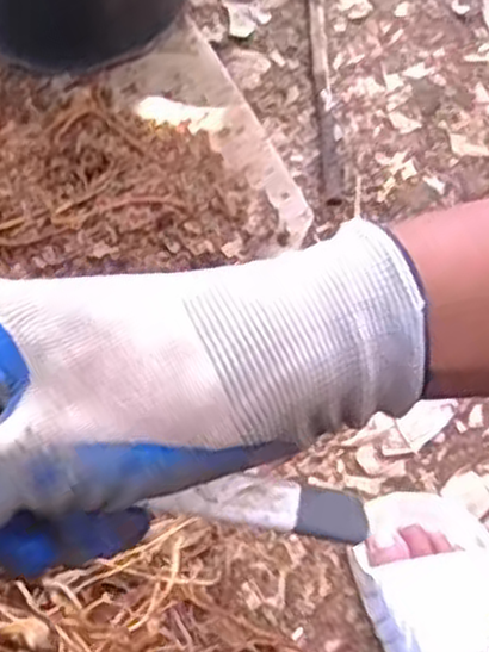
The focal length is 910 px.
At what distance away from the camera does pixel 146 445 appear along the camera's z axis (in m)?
0.213

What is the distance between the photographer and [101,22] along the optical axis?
857 millimetres

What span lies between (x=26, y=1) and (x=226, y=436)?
2.241 feet

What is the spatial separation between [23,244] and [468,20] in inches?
20.11

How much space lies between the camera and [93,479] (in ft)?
0.691

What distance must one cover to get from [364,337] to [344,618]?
1.750ft

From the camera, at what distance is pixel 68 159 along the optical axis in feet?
2.692

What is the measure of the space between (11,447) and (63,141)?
0.659 metres

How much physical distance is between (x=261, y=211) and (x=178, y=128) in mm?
121

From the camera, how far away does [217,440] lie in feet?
0.717

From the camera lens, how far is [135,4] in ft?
2.817

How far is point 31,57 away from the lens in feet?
2.873

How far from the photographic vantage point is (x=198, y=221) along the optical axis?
2.662 feet

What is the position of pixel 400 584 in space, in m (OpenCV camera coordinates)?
(0.117, 0.197, 0.686)

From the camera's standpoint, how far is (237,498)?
0.271 metres

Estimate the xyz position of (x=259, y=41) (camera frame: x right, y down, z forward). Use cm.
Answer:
(1.1, -27.3, 92.8)

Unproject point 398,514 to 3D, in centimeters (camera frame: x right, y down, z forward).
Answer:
(12.1, 15.1, 72.7)
